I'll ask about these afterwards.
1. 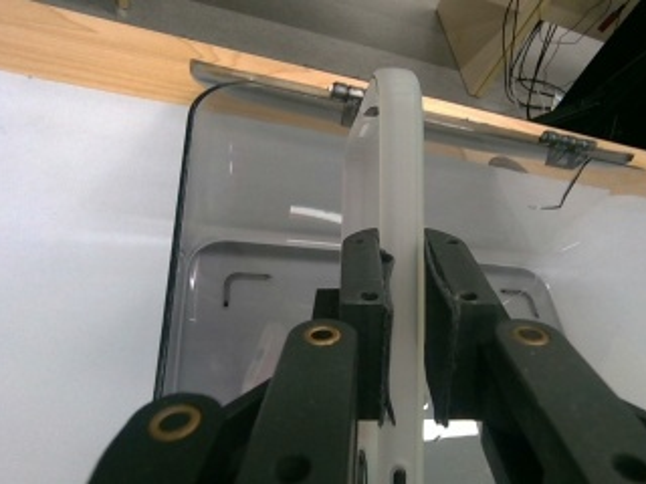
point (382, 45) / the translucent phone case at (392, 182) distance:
1.66 m
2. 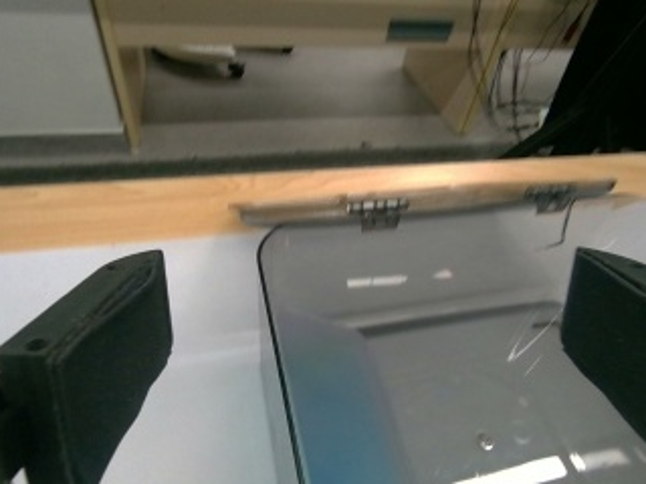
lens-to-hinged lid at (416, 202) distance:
0.22 m
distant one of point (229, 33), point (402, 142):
point (402, 142)
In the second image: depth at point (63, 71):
1.16 m
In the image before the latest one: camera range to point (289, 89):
0.16 m
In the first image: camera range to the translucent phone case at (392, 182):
0.10 m
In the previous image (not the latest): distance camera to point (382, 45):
1.59 m
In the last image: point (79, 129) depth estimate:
1.30 m
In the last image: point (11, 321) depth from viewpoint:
0.26 m
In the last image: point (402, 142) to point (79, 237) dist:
1.41 m
